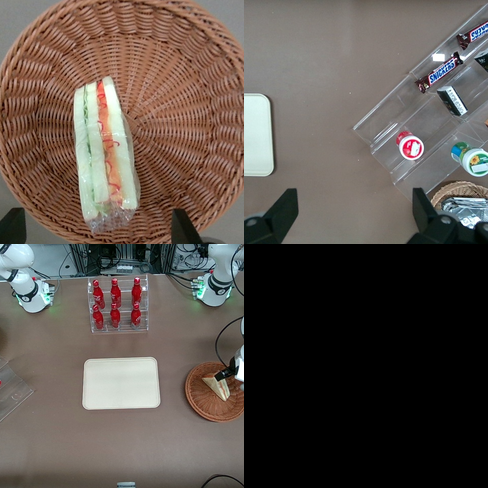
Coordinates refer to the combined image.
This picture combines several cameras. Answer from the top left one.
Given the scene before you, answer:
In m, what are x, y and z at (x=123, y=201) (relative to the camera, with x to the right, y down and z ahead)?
(0.001, 0.067, 0.206)

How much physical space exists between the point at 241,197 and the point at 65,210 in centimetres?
23.6

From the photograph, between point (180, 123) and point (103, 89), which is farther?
point (180, 123)

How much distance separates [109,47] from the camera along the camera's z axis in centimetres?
29.3

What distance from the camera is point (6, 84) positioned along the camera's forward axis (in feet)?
0.86

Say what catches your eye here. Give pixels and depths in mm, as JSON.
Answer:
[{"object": "wrapped sandwich", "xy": [104, 152], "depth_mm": 228}]

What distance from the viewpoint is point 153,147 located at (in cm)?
30.9

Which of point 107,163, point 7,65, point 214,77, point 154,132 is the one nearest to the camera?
point 107,163

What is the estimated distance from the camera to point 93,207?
0.20m

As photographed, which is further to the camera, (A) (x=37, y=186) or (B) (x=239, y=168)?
(A) (x=37, y=186)

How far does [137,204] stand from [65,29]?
19.3 cm

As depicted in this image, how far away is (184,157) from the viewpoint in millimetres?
310

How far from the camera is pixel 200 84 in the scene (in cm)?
29.8

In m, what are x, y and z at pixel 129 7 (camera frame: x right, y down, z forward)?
(0.008, -0.117, 0.259)

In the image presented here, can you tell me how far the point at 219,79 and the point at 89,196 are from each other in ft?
0.61

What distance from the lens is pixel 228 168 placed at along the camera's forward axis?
28.0cm

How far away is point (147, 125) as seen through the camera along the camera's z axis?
30.4 cm

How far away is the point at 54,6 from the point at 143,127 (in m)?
0.16
